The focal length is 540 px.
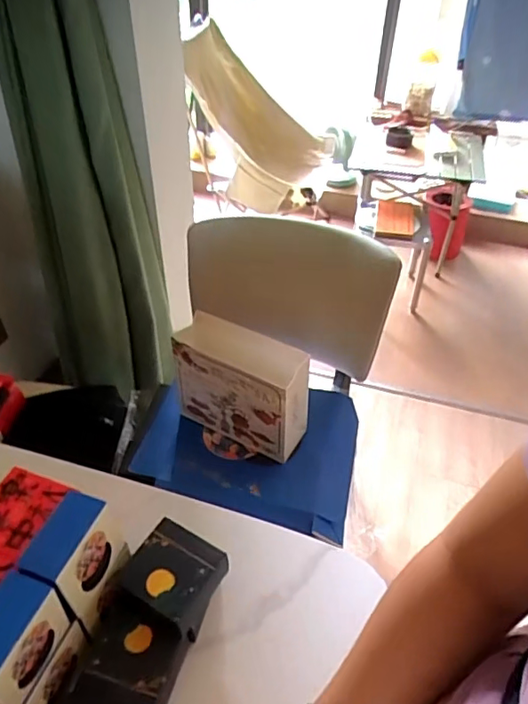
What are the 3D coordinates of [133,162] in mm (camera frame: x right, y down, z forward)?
(-340, -495, 1405)

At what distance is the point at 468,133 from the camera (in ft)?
6.492

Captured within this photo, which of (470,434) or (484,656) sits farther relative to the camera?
(470,434)

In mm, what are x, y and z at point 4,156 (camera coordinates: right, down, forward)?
(-668, -503, 1382)

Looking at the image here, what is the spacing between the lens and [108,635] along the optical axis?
0.566 meters

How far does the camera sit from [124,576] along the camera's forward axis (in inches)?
22.13

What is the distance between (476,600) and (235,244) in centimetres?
95.4

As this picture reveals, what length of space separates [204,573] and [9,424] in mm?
829

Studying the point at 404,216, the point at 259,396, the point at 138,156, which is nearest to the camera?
the point at 259,396

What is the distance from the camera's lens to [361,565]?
674mm

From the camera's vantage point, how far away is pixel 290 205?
2237 mm

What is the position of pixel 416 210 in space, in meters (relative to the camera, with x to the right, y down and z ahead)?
(0.572, -0.532, 2.022)

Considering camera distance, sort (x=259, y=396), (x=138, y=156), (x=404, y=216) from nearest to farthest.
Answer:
(x=259, y=396), (x=138, y=156), (x=404, y=216)

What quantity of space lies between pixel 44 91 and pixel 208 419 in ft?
2.569

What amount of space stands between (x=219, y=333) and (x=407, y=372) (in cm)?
111.6

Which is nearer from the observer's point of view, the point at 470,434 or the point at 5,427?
the point at 5,427

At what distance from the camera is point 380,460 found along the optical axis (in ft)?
5.441

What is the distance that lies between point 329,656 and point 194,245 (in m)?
0.873

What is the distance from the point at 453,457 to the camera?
162.1 centimetres

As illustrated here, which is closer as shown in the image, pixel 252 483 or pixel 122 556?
pixel 122 556

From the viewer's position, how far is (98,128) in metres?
1.249

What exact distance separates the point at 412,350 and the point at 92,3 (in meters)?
1.431

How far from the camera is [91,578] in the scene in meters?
0.533
